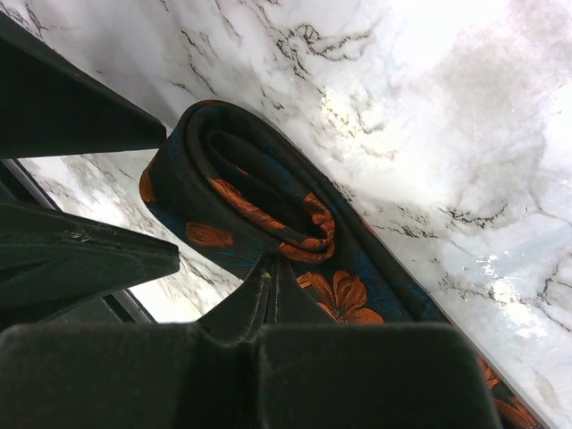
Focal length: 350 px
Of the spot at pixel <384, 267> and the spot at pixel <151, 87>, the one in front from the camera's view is the spot at pixel <384, 267>.
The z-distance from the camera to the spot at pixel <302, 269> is 15 cm.
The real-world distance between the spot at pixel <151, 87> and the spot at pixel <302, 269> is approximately 11 cm.
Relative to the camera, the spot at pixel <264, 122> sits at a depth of 15 cm.
